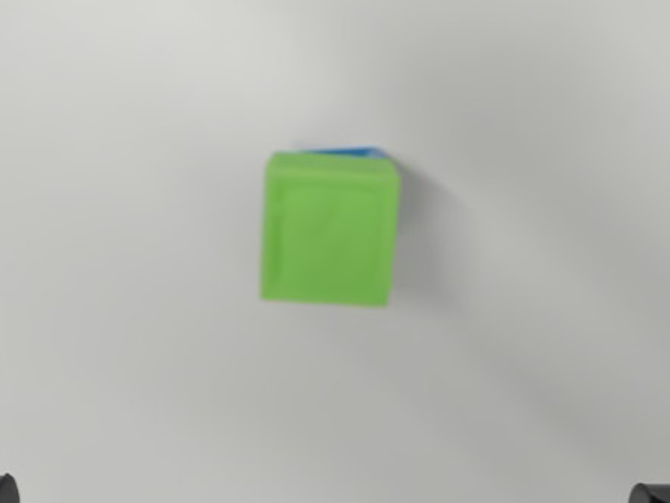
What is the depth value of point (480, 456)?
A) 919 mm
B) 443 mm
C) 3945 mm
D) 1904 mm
B
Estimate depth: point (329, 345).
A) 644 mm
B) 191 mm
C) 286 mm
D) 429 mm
D
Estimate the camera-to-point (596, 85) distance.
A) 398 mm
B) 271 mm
A
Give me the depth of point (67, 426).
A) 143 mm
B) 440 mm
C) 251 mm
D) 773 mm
B
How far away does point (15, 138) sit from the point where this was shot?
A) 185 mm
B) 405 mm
B
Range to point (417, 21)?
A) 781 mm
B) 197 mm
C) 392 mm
C
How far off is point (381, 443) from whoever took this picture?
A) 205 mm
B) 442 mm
B
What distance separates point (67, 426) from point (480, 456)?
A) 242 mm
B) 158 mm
A
